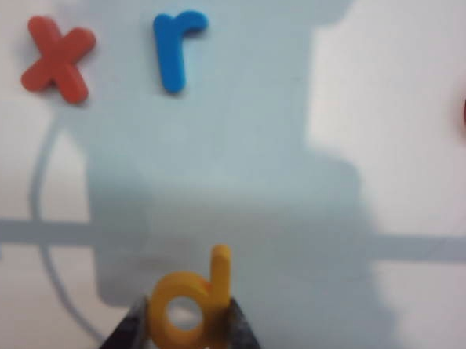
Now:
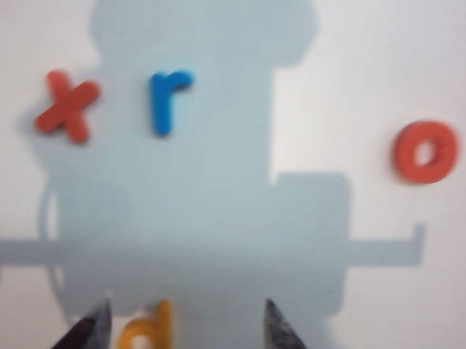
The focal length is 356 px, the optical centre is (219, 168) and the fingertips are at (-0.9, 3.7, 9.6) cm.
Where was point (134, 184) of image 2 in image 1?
[143, 152]
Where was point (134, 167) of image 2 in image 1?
[141, 132]
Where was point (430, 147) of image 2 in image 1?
out of view
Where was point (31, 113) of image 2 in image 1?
[16, 68]
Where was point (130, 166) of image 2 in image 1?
[137, 131]
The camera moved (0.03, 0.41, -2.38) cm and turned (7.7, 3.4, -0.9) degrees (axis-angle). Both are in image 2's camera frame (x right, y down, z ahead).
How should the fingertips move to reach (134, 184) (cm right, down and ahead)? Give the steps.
Match in image 1: (143, 152)
Lens distortion: small
With the camera's turn undone = (143, 152) rotated by (-7.7, -3.4, 0.9) degrees = (120, 199)
Shift in y = 199 - 184 = 15 px
Pixels from centre = 199 - 168 = 31 px
Depth = (focal length × move down - pixels from centre × move ahead) / shift = (356 × 0.41 - 31 × (-2.38)) / 15 = (145.96 - (-73.78)) / 15 = 219.74 / 15 = 14.6 cm
Right of the camera = (x - centre x) × depth / focal length = (134 - 219) × 14.6 / 356 = -3.5 cm
Down from the camera = (y - centre y) × depth / focal length = (184 - 168) × 14.6 / 356 = 0.7 cm
Offset = (right, down, depth) - fingertips = (-3.5, 0.7, 14.6) - (-0.9, 3.7, 9.6) = (-2.6, -3.0, 5.0) cm
If I closed now, would that point be between the fingertips? no
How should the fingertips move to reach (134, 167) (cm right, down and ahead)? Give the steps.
Match in image 1: (141, 132)
Lens distortion: small
With the camera's turn undone = (141, 132) rotated by (-7.7, -3.4, 0.9) degrees = (119, 178)
Shift in x = 119 - 134 = -15 px
Pixels from centre = 119 - 219 = -100 px
Depth = (focal length × move right - pixels from centre × move ahead) / shift = (356 × 0.03 - (-100) × (-2.38)) / (-15) = (10.68 - 238) / (-15) = -227.32 / (-15) = 15.2 cm
Right of the camera = (x - centre x) × depth / focal length = (134 - 219) × 15.2 / 356 = -3.6 cm
Down from the camera = (y - centre y) × depth / focal length = (167 - 168) × 15.2 / 356 = 0.0 cm
Offset = (right, down, depth) - fingertips = (-3.6, 0.0, 15.2) - (-0.9, 3.7, 9.6) = (-2.7, -3.7, 5.6) cm
If I closed now, would that point be between the fingertips? no
